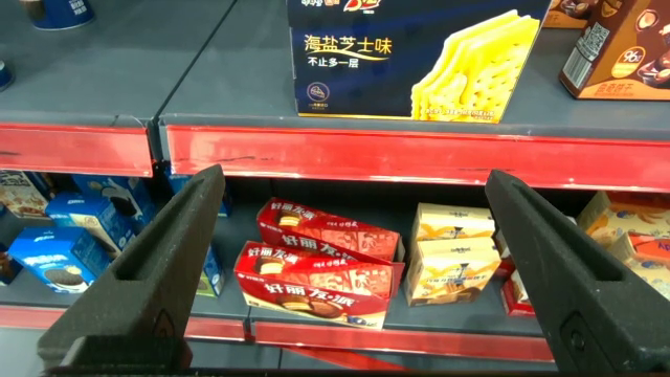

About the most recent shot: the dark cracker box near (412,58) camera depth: 9.2 inches
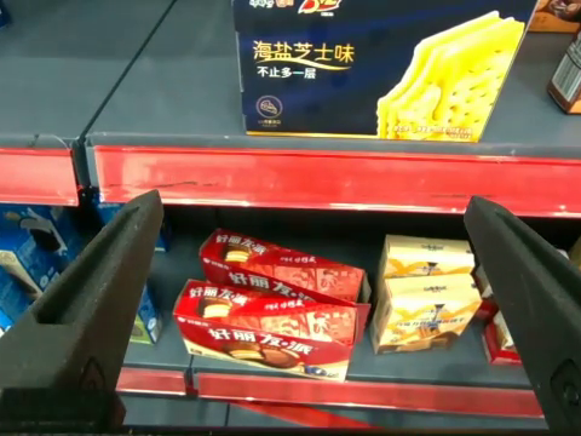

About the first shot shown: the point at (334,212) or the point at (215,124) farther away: the point at (334,212)
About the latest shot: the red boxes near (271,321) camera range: 20.4 inches
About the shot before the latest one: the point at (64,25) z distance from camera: 15.6 inches
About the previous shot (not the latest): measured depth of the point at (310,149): 10.9 inches
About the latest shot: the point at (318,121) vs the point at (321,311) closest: the point at (318,121)
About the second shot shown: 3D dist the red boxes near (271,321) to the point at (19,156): 13.5 inches
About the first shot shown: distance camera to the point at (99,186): 23.7 inches
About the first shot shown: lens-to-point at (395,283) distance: 21.7 inches
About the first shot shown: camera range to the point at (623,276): 3.0 inches
